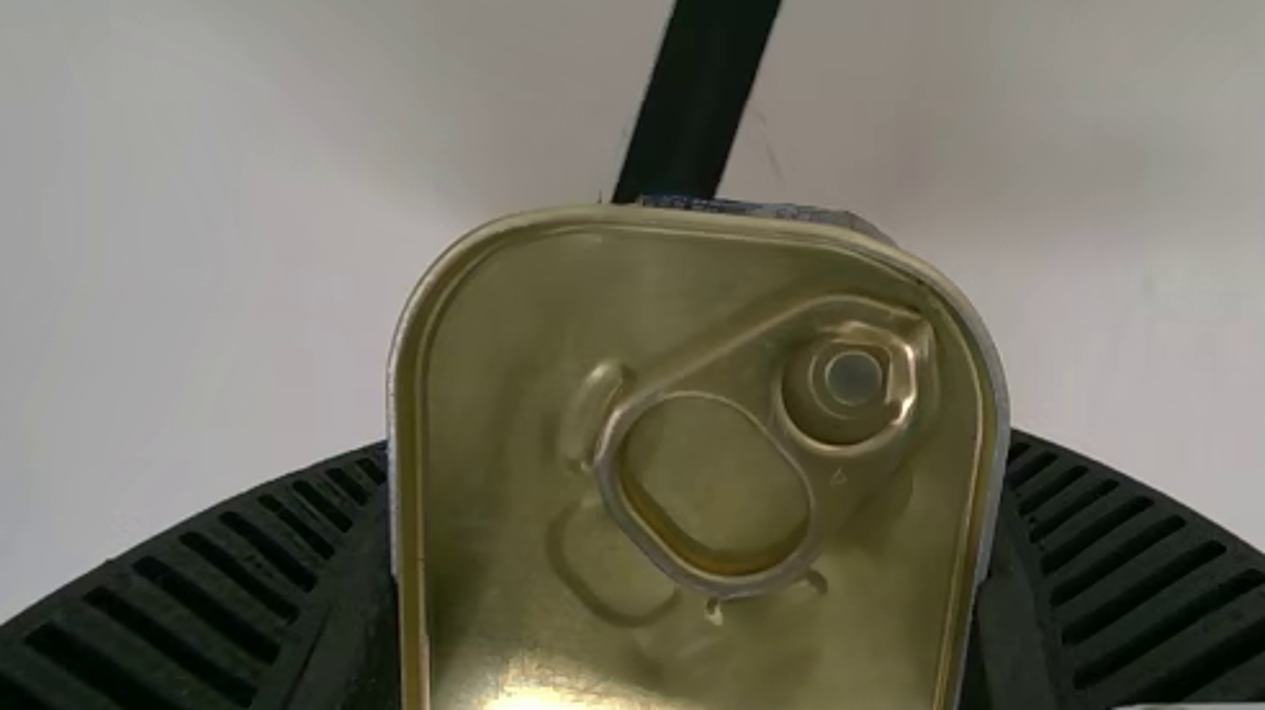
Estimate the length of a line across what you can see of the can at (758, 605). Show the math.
Actual size ≈ 5.3 cm
Edge pixels: (402, 605), (970, 605)
Size in the image = 970 - 402 = 568 px
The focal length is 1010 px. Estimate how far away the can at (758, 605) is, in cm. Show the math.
Distance from the camera = focal length * actual size / size in the image = 1010 * 5.3 / 568 = 9.4 cm
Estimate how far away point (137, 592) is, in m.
0.083
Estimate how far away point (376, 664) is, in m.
0.087
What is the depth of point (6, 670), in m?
0.074
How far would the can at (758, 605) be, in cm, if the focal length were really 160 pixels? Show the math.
Distance from the camera = focal length * actual size / size in the image = 160 * 5.3 / 568 = 1.5 cm
